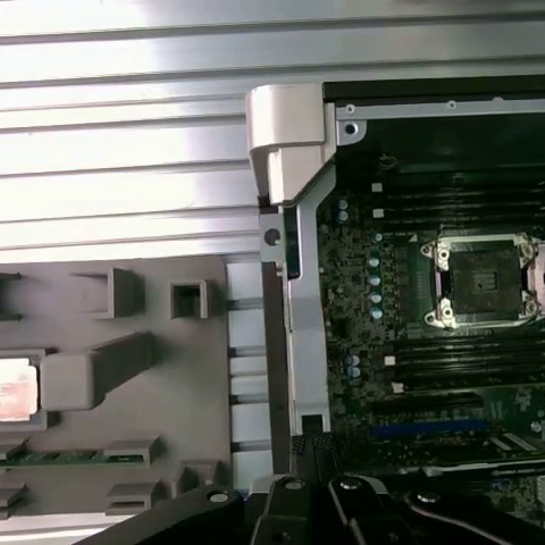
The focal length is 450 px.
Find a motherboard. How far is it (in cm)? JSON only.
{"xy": [487, 294], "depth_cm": 36.7}
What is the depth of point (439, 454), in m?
0.311
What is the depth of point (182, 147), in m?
0.385
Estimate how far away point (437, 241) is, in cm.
36.7
